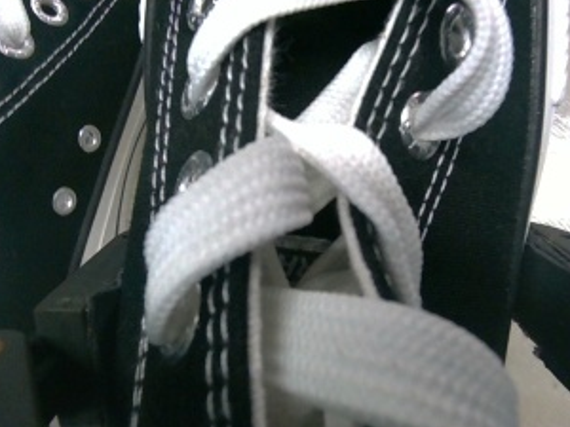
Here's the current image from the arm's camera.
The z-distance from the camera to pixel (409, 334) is 49mm.
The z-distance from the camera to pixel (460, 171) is 70mm.
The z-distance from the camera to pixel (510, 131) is 68mm.
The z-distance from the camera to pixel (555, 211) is 297mm.
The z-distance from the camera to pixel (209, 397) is 54mm.
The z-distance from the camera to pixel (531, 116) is 67mm.
